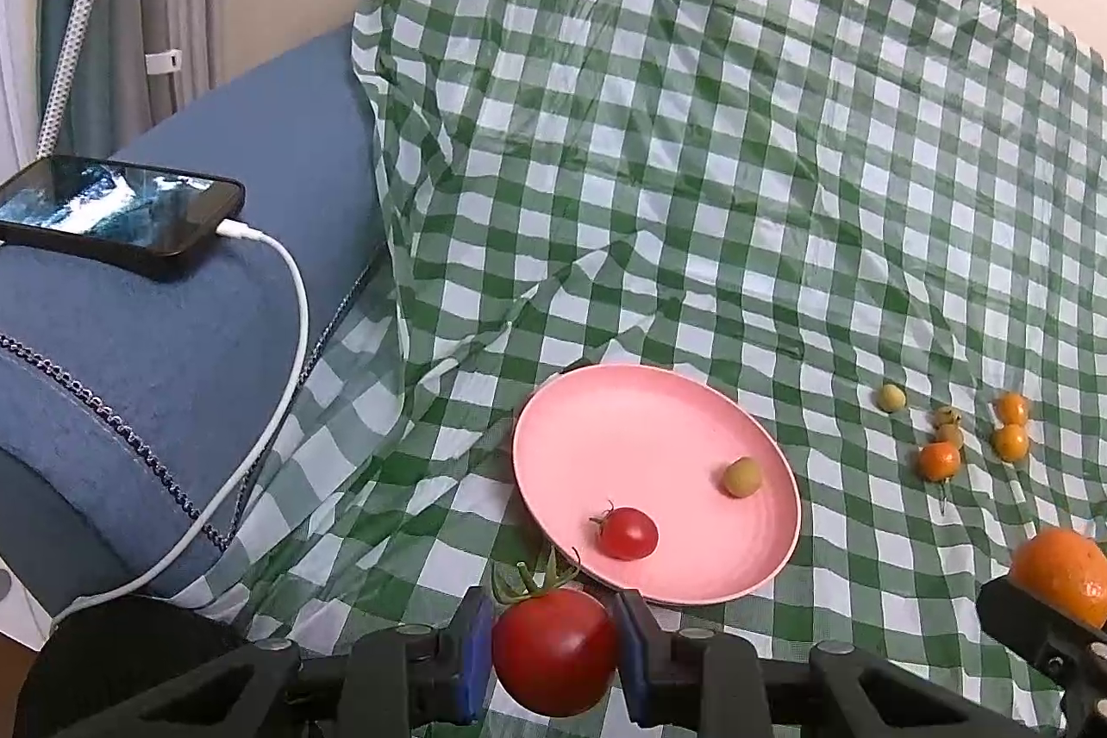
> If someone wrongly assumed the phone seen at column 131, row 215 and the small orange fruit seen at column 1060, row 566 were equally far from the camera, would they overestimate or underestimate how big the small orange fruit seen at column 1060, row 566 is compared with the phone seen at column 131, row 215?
overestimate
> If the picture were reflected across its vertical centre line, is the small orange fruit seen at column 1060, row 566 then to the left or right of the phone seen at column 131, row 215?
left
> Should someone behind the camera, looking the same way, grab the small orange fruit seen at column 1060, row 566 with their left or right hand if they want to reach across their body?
left
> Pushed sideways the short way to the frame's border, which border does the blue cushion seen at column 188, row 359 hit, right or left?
left
